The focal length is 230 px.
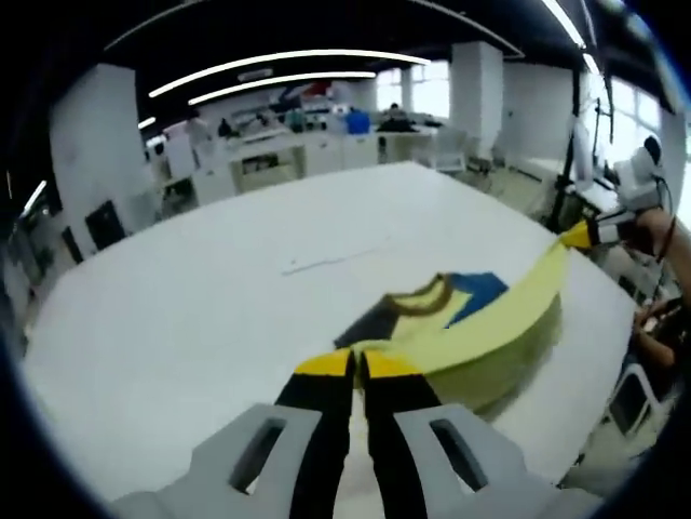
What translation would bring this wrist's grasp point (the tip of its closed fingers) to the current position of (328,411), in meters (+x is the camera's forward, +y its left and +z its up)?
(-0.061, 0.006, -0.002)

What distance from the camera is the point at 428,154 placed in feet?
7.261

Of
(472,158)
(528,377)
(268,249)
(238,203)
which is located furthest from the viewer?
(472,158)

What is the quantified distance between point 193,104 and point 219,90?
2.637 feet

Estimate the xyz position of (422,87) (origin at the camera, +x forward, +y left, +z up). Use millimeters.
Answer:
(4357, -1686, 4075)

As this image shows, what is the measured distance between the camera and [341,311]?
1.200 feet

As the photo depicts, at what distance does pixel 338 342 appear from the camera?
31.3 cm

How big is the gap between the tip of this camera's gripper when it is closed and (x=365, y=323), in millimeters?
221

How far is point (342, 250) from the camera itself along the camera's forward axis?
0.506 m

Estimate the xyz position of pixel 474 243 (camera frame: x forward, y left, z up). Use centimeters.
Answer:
(49.7, -28.9, 2.4)

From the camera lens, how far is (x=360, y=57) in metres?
4.370

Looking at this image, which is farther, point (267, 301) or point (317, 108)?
point (317, 108)

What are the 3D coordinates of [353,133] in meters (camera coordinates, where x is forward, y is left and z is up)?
(2.380, 0.002, 1.374)

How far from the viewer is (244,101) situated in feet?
14.604

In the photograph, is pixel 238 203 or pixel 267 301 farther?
pixel 238 203

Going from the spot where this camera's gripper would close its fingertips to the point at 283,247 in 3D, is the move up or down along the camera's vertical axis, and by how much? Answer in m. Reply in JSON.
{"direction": "up", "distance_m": 0.067}

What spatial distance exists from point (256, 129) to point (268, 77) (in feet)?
4.908

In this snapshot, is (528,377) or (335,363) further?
(528,377)

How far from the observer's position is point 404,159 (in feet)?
10.761

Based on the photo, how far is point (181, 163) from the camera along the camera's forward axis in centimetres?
161.9

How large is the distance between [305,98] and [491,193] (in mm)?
4996

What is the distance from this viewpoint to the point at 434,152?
221.4cm

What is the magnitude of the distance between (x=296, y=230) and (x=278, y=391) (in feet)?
1.387

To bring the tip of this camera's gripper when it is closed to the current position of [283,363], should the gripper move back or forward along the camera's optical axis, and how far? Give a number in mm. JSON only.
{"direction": "forward", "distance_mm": 165}

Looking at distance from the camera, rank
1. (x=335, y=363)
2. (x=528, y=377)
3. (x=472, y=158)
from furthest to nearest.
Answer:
(x=472, y=158) > (x=528, y=377) > (x=335, y=363)

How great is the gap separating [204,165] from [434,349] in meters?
2.380

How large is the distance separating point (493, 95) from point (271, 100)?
514.5cm
